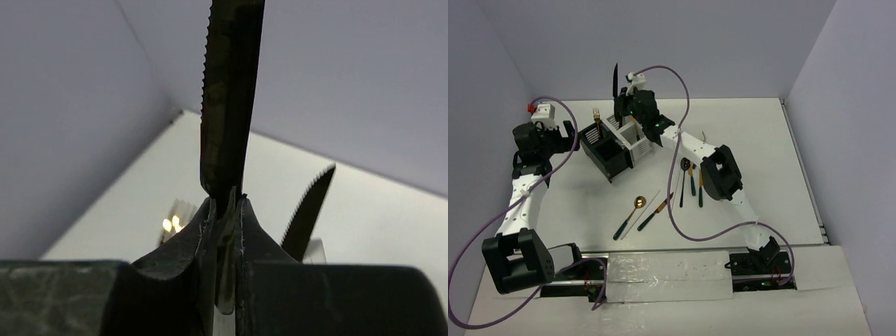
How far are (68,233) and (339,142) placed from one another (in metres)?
0.43

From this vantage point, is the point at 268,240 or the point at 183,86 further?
the point at 183,86

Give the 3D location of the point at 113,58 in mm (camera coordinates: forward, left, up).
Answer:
(516, 179, 177)

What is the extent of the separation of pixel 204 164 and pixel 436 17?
0.21 meters

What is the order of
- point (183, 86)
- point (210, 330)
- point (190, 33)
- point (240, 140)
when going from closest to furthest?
point (210, 330) → point (240, 140) → point (190, 33) → point (183, 86)

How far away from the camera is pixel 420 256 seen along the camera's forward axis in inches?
12.56

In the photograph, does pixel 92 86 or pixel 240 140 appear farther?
pixel 92 86

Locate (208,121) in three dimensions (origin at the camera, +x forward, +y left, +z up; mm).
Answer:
(107, 5, 16)

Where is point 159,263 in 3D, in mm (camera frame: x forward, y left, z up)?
(75, 15, -22)

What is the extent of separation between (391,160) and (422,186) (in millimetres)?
48

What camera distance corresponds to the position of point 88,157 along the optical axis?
54.3 cm

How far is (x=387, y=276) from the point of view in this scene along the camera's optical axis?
0.105ft

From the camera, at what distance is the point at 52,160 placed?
0.50m

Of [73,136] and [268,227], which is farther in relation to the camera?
[73,136]

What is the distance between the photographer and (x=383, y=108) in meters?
0.31

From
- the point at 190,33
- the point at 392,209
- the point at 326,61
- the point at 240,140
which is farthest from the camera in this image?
the point at 190,33

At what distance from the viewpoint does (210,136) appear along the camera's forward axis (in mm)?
111

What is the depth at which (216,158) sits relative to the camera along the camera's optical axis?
0.379ft

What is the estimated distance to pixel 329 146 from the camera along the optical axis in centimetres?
41.5

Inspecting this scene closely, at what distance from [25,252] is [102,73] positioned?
312 millimetres

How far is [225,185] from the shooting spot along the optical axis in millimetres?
122

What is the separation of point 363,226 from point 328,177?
0.19 m

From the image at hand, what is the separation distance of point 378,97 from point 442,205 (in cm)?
15.2
